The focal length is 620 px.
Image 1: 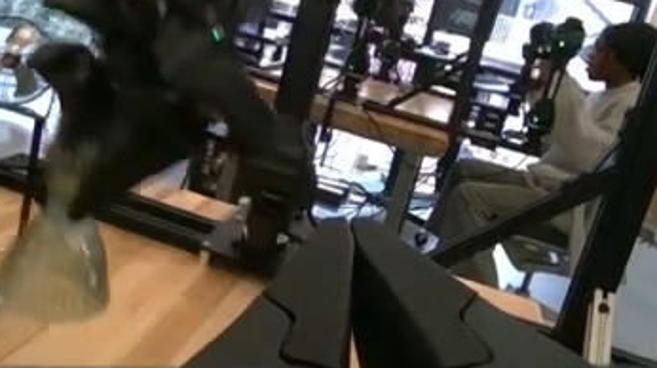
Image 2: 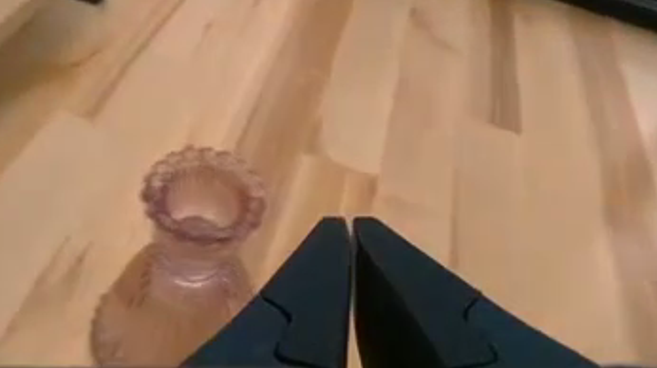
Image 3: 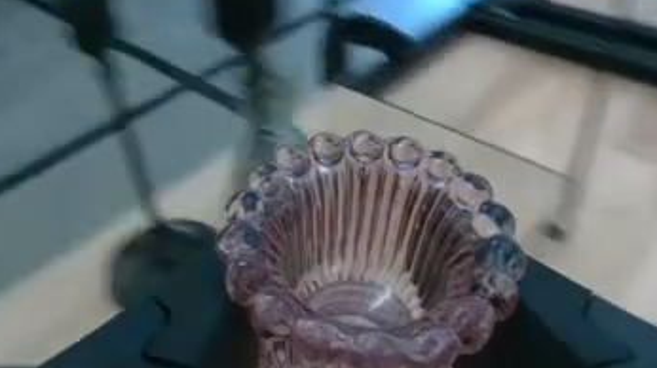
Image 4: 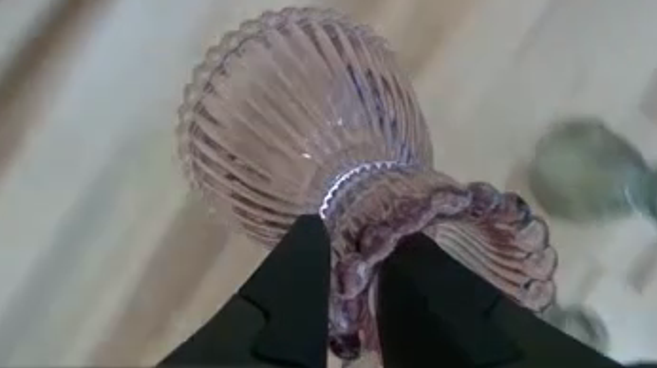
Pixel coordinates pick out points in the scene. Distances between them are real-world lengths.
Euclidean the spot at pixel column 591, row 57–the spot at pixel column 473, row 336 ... 0.4 m
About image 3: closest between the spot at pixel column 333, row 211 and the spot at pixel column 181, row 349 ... the spot at pixel column 181, row 349
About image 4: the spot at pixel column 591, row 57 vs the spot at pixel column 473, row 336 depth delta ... 0.3 m
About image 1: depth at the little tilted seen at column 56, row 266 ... 0.4 m
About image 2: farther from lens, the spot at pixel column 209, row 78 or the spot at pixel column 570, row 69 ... the spot at pixel column 570, row 69
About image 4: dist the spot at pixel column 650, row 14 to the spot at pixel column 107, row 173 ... 0.4 m
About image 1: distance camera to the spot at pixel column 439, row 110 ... 2.2 m
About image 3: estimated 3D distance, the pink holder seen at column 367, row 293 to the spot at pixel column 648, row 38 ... 0.6 m
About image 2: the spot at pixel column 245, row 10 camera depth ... 0.4 m
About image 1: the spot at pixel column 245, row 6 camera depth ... 0.4 m
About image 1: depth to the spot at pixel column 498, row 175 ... 2.4 m
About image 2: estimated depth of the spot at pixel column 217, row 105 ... 0.4 m
